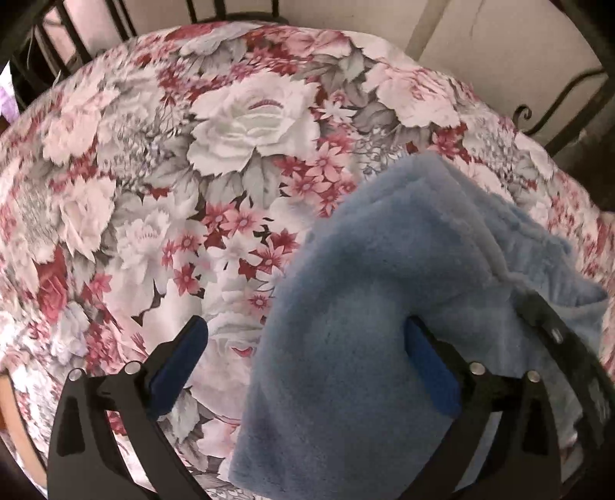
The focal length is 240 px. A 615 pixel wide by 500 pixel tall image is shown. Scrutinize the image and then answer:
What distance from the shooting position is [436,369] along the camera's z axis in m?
0.07

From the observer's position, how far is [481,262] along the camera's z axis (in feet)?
0.33

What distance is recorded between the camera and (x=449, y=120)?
14.1cm

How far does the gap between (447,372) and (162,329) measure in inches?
5.74

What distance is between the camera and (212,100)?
0.14 m

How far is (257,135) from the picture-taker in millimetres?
143

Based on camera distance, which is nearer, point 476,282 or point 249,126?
point 476,282

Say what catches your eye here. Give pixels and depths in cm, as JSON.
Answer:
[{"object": "garment", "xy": [365, 327], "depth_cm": 10.9}]

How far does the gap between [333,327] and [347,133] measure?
123mm

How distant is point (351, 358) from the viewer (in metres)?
0.11

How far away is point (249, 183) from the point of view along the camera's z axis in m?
0.14

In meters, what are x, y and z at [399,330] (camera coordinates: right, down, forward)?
(0.047, 0.038, 0.107)

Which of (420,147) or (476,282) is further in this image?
(420,147)

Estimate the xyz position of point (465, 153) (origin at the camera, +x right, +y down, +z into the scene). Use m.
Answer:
(0.125, -0.079, 0.142)

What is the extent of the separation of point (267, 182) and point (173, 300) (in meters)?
0.09

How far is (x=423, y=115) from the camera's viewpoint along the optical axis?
138 millimetres

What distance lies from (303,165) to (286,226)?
1.64 inches
